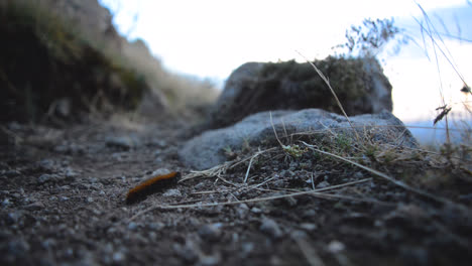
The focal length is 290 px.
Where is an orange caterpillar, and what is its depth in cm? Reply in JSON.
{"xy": [151, 186], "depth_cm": 30.4}
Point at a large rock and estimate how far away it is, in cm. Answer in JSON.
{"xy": [289, 123], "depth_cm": 37.2}
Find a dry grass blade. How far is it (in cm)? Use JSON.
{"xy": [270, 198], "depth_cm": 26.0}
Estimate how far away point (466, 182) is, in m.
0.227
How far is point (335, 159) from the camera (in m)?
0.289
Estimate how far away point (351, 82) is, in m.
0.401
